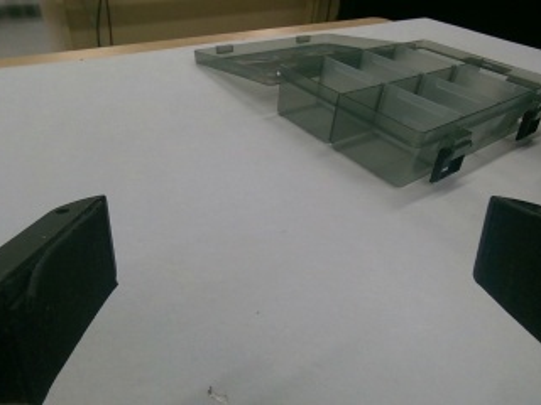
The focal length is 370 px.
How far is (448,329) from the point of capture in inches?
6.23

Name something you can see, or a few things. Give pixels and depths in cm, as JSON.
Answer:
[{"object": "box", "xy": [413, 108], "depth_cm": 25.8}]

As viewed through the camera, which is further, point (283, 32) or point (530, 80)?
point (283, 32)

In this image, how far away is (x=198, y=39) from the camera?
0.532 m

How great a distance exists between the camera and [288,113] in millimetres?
297

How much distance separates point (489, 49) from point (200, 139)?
0.484 meters

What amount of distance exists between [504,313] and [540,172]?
154 millimetres

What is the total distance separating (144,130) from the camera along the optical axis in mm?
268

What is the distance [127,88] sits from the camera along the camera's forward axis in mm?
324

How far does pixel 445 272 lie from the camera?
185 mm

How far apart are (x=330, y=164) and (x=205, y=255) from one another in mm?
117

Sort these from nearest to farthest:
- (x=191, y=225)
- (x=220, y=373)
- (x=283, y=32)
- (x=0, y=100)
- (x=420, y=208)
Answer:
(x=220, y=373) → (x=191, y=225) → (x=420, y=208) → (x=0, y=100) → (x=283, y=32)

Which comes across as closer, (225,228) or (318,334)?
(318,334)

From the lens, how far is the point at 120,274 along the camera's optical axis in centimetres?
16.4

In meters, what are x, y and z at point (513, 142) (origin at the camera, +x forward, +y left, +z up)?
(0.306, -0.198, 0.049)

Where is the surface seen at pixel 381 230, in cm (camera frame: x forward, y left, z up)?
(20.5, -6.1, -1.5)

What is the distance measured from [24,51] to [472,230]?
2830mm

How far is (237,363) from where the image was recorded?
0.137m
